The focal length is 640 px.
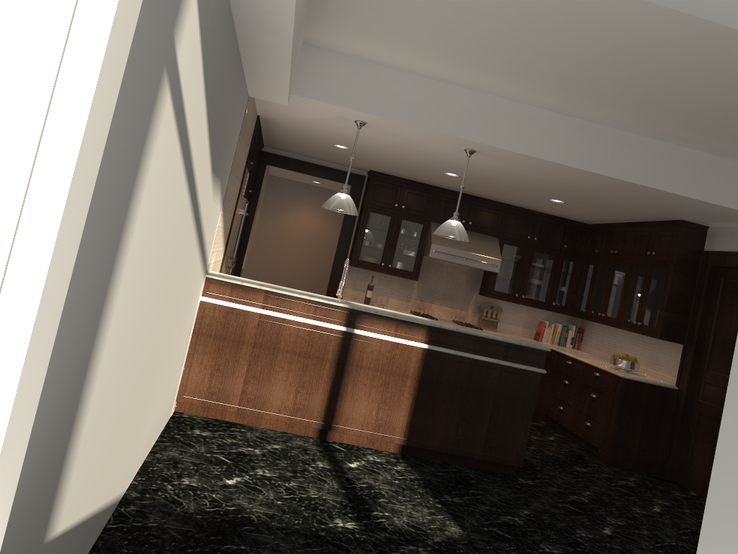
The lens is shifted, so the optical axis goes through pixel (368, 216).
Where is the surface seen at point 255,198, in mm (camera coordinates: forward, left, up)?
(8233, 1469, 243)

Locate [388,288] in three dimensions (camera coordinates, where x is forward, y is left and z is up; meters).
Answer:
(8.44, -0.25, -0.95)

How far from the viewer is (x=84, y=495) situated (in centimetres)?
233

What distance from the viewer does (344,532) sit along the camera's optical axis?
11.3ft

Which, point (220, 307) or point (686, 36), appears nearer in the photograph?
point (686, 36)

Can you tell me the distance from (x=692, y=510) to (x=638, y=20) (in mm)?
4348

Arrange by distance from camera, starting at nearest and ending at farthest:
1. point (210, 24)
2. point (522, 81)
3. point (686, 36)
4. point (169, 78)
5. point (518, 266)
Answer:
point (169, 78), point (210, 24), point (686, 36), point (522, 81), point (518, 266)

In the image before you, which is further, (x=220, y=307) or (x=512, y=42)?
(x=220, y=307)

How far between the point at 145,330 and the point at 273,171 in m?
8.38

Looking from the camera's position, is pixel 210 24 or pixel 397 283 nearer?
pixel 210 24

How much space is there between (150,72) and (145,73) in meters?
0.06

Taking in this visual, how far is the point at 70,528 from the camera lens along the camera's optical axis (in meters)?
2.22

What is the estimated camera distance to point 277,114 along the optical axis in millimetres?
5907

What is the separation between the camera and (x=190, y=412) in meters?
4.92

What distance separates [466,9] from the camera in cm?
367

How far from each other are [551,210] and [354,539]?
5527 mm

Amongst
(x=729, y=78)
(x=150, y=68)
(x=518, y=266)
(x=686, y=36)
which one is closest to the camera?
(x=150, y=68)

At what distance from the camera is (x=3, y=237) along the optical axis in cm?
104

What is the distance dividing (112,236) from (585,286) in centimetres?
740

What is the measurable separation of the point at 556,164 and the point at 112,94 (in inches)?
180

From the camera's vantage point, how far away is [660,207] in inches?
243

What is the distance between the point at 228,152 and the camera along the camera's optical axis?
14.4 feet

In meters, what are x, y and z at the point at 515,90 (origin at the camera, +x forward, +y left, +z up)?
(4.93, -1.14, 0.98)
